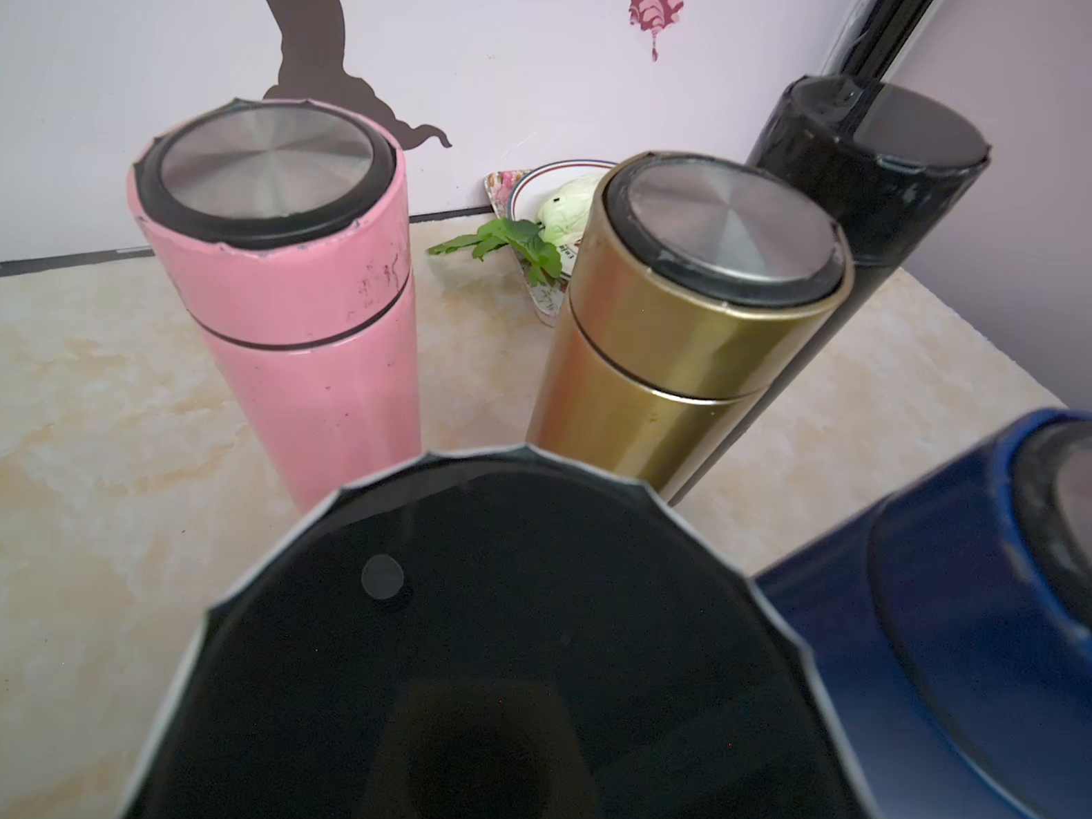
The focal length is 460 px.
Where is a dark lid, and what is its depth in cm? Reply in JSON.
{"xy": [268, 173], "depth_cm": 10.4}
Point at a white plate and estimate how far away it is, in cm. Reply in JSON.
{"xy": [535, 182], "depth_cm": 48.2}
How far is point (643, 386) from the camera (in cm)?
12.2
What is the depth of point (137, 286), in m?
0.38
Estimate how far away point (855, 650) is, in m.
0.10
